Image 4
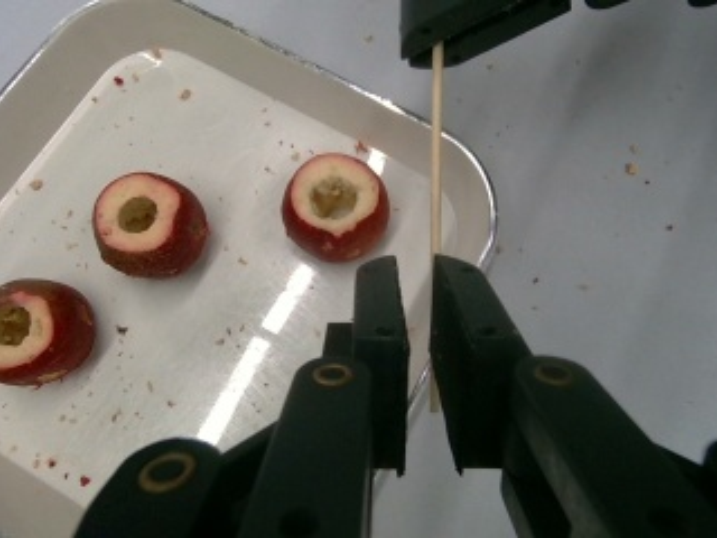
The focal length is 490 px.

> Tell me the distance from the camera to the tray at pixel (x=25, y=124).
6.0 inches
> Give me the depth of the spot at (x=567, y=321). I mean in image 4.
5.9 inches
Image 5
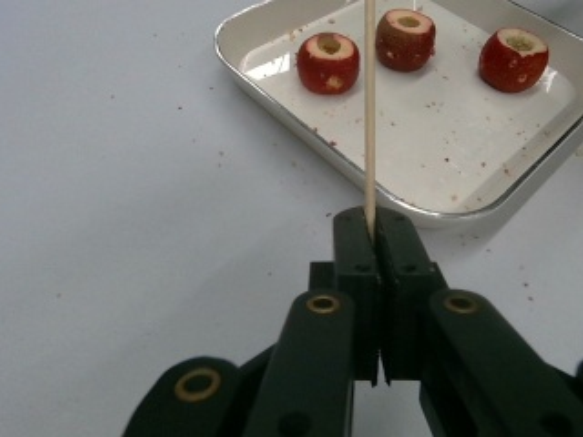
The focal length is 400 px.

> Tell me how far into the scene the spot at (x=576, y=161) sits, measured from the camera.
6.5 inches
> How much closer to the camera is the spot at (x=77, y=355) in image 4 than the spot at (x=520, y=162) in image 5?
1.1 inches
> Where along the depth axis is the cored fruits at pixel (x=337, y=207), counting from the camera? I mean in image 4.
5.4 inches
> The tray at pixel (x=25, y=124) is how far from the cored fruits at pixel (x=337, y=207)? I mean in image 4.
4.1 inches
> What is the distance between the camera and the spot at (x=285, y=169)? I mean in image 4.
6.2 inches
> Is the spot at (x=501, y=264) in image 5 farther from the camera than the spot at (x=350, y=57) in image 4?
No
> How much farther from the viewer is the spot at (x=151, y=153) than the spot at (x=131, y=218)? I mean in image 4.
0.9 inches
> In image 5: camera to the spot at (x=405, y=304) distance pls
2.6 inches
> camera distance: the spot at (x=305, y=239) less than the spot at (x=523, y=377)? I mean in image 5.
No
